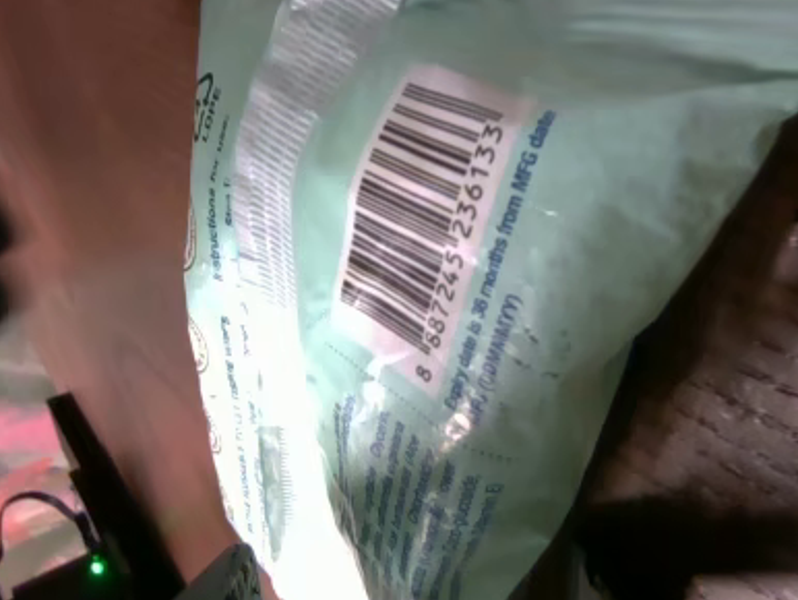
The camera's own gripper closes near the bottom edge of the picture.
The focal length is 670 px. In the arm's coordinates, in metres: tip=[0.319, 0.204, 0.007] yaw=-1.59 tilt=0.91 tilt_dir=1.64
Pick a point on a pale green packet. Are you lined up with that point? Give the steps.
Pale green packet: pixel (499, 133)
Where the gripper would land if it went straight down: (397, 593)
Offset right in the image ≈ 0.009 m
Offset up in the image ≈ 0.064 m
Image right, in the arm's axes = (cos(yaw), sin(yaw)) = (cos(-1.59), sin(-1.59)) = (-0.019, -1.000)
Image up, in the arm's axes = (-sin(yaw), cos(yaw)) = (1.000, -0.019)
Move = offset right × image right + offset up × image up = 0.009 × (-0.019, -1.000) + 0.064 × (1.000, -0.019) = (0.064, -0.010) m
Goal = tip + move = (0.319, 0.204) + (0.064, -0.010) = (0.383, 0.194) m
Length of the move = √(0.064² + (-0.010)²) = 0.065 m
Lined up (within 0.02 m)? 0.065 ≥ 0.02, so no
